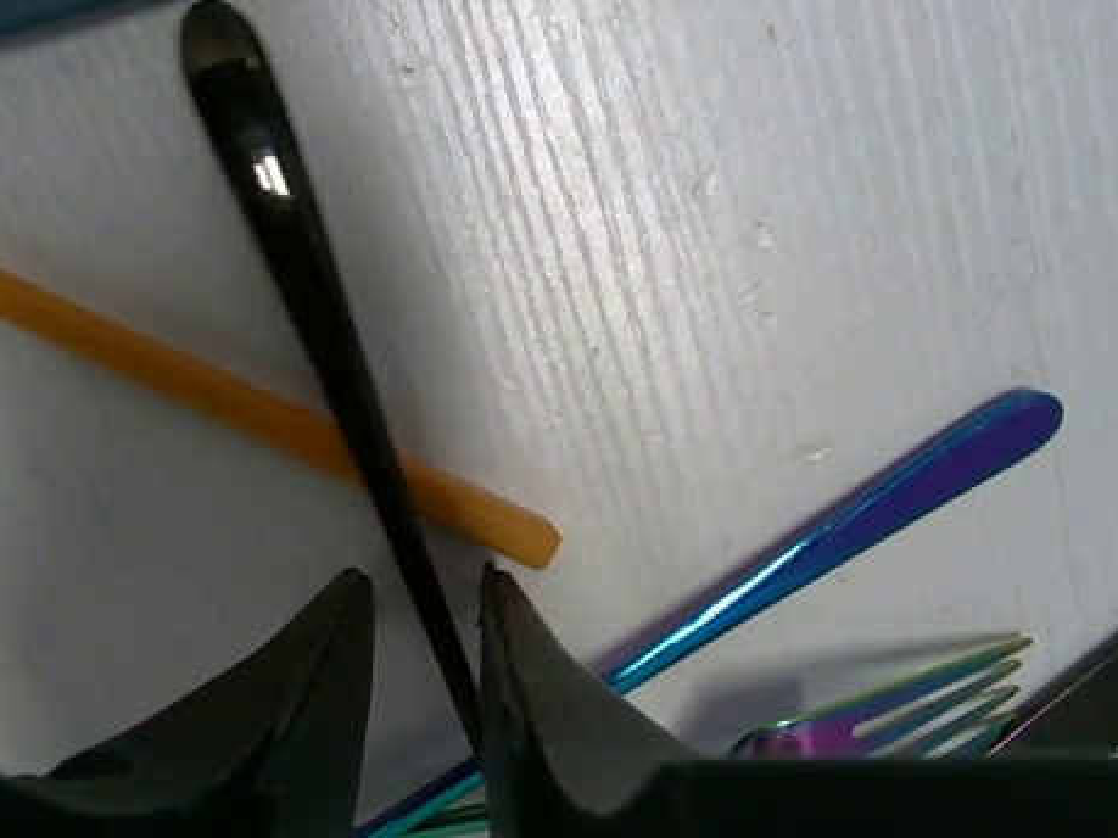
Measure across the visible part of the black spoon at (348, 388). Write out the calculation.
Physical size: about 11.4 cm
Opposite edges: (200, 2), (479, 728)
Size in the image = sqrt((479 - 200)^2 + (728 - 2)^2) = 778 px
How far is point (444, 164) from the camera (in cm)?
13.1
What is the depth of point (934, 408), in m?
0.15
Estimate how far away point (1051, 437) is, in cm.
15.1
